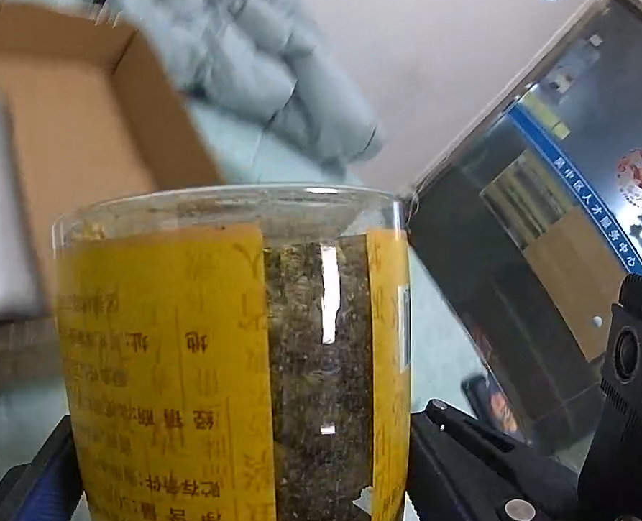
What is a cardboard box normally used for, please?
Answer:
Packing and carrying things
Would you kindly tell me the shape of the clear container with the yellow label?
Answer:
Cylindrical
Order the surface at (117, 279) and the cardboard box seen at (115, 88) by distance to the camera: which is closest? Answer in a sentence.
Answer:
Comparing the surface at (117, 279) and the cardboard box seen at (115, 88), the smaller distance from the camera belongs to the surface at (117, 279).
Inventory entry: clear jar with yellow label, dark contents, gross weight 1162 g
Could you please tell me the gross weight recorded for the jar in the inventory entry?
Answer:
The recorded gross weight is 1162 g.
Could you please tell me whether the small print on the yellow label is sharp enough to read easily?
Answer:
No, the small print on the label is blurry and hard to read.
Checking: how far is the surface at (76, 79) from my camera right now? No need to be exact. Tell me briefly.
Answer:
The surface at (76, 79) sits 0.38m from the camera.
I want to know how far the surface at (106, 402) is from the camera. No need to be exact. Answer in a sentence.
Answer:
From the viewpoint of this photo, the surface at (106, 402) is 0.07m away.
